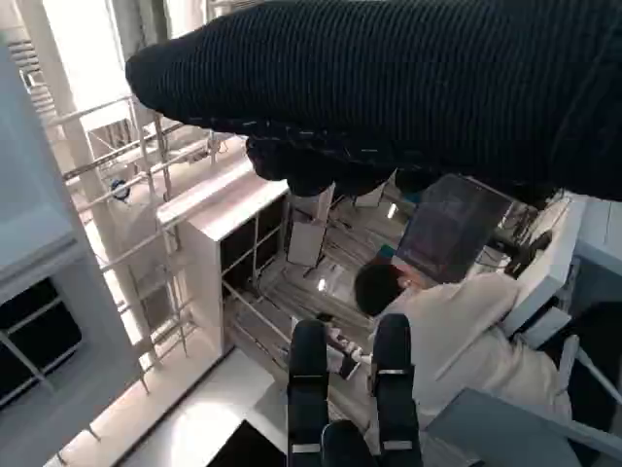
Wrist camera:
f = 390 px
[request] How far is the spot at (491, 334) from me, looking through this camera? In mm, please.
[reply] 851 mm.
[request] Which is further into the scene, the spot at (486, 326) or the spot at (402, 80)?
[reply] The spot at (486, 326).
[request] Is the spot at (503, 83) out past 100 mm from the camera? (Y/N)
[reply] N.
